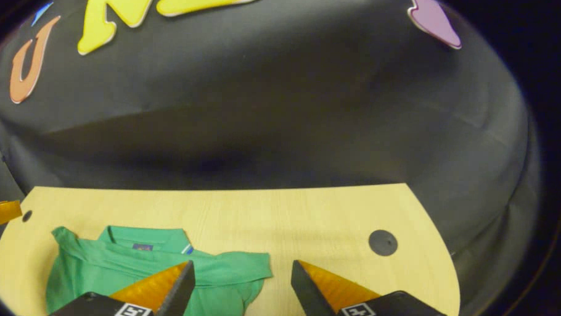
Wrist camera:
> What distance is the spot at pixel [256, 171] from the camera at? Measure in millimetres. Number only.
358
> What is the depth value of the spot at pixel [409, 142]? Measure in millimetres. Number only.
326
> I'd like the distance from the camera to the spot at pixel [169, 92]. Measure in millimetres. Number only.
250
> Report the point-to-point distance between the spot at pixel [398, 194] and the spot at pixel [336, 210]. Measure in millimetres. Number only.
166
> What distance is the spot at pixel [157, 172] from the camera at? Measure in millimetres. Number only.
339
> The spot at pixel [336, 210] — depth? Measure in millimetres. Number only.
322
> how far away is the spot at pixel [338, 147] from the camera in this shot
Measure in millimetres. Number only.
336
